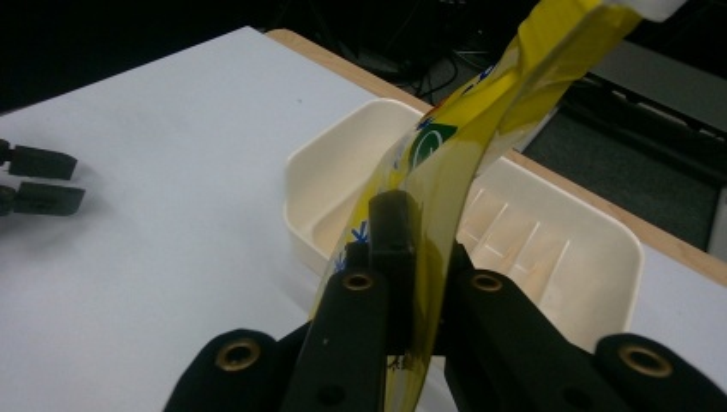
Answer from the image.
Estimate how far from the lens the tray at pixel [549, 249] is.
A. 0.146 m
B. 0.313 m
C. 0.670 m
B
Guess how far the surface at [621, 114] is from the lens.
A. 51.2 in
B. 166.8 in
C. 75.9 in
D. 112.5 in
C
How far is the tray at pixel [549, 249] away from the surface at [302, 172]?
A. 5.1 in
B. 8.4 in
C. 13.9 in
B
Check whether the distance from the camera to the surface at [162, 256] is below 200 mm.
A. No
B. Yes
A
